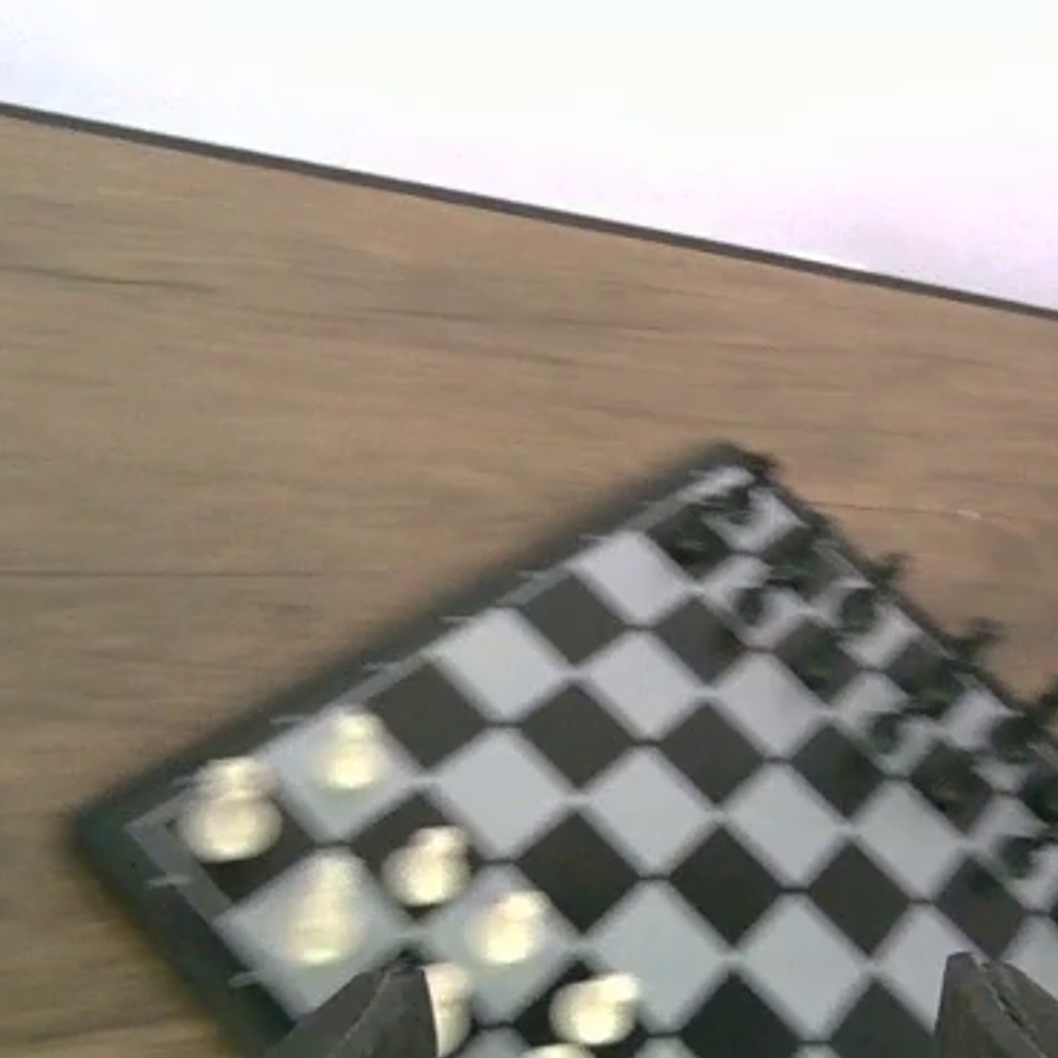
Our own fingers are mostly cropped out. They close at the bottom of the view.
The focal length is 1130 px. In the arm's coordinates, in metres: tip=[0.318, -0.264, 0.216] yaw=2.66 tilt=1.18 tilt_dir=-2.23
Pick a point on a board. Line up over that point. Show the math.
Board: pixel (649, 758)
Going straight down, the gripper lands: below the image
Offset right in the image ≈ 0.065 m
Offset up in the image ≈ 0.158 m
Image right, in the arm's axes = (cos(yaw), sin(yaw)) = (cos(2.66), sin(2.66)) = (-0.886, 0.463)
Image up, in the arm's axes = (-sin(yaw), cos(yaw)) = (-0.463, -0.886)
Move = offset right × image right + offset up × image up = 0.065 × (-0.886, 0.463) + 0.158 × (-0.463, -0.886) = (-0.131, -0.110) m
New position = tip + move = (0.318, -0.264) + (-0.131, -0.110) = (0.187, -0.374) m
Distance to move = √((-0.131)² + (-0.110)²) = 0.171 m
Lined up already (within 0.02 m)? 0.171 ≥ 0.02, so no
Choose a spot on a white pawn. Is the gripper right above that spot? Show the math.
White pawn: pixel (227, 824)
Going straight down, the gripper lands: below the image
Offset right in the image ≈ -0.048 m
Offset up in the image ≈ 0.106 m
Image right, in the arm's axes = (cos(yaw), sin(yaw)) = (cos(2.66), sin(2.66)) = (-0.886, 0.463)
Image up, in the arm's axes = (-sin(yaw), cos(yaw)) = (-0.463, -0.886)
Move = offset right × image right + offset up × image up = -0.048 × (-0.886, 0.463) + 0.106 × (-0.463, -0.886) = (-0.007, -0.116) m
New position = tip + move = (0.318, -0.264) + (-0.007, -0.116) = (0.311, -0.380) m
Distance to move = √((-0.007)² + (-0.116)²) = 0.116 m
Lined up (within 0.02 m)? 0.116 ≥ 0.02, so no
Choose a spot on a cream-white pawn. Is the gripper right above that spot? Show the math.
Cream-white pawn: pixel (592, 1010)
Going straight down, the gripper lands: below the image
Offset right in the image ≈ 0.049 m
Offset up in the image ≈ 0.075 m
Image right, in the arm's axes = (cos(yaw), sin(yaw)) = (cos(2.66), sin(2.66)) = (-0.886, 0.463)
Image up, in the arm's axes = (-sin(yaw), cos(yaw)) = (-0.463, -0.886)
Move = offset right × image right + offset up × image up = 0.049 × (-0.886, 0.463) + 0.075 × (-0.463, -0.886) = (-0.078, -0.044) m
New position = tip + move = (0.318, -0.264) + (-0.078, -0.044) = (0.240, -0.308) m
Distance to move = √((-0.078)² + (-0.044)²) = 0.090 m
Lined up (within 0.02 m)? 0.090 ≥ 0.02, so no
